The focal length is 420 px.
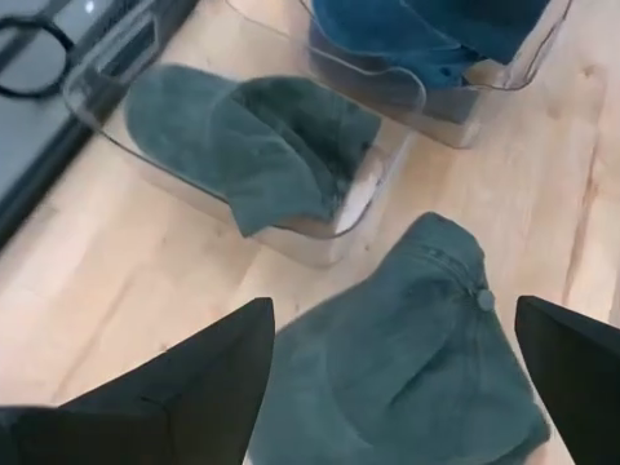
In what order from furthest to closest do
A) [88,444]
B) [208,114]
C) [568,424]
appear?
[208,114], [568,424], [88,444]

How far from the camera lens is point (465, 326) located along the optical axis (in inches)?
11.61

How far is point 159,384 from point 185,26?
1.710 feet

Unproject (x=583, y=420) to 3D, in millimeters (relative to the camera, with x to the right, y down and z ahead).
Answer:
(52, 36, 74)

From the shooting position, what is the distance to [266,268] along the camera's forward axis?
0.386m

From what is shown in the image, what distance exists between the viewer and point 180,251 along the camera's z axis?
0.394 m

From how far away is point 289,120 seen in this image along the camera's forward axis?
0.369m

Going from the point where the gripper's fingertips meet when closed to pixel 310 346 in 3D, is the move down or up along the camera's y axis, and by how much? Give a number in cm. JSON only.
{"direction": "down", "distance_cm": 6.6}

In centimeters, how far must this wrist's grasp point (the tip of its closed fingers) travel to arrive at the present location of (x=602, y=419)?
5.2

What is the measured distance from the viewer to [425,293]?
292 millimetres

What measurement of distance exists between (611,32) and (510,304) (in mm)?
411

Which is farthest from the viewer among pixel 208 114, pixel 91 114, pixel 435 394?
pixel 91 114

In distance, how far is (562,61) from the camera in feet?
1.601

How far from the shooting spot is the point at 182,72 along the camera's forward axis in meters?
0.367

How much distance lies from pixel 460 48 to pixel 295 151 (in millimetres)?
187

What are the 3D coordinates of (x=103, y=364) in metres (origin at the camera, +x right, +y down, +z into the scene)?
(-0.167, 0.108, 0.356)

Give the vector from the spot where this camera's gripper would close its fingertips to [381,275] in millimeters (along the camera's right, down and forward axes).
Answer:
(32, 11, 195)

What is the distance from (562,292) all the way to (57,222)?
477 millimetres

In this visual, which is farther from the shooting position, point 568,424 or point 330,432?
point 330,432

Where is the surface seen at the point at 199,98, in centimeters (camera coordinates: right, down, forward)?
(-8.9, -10.9, 35.1)

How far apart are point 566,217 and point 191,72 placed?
38.4 cm

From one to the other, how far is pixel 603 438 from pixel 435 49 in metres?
0.375

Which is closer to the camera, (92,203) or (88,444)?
(88,444)

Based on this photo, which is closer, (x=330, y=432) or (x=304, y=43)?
(x=330, y=432)

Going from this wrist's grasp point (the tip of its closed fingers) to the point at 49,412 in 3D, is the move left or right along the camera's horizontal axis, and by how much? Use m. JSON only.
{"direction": "left", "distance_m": 0.046}

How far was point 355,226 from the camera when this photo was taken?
401mm

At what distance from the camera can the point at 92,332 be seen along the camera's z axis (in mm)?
367
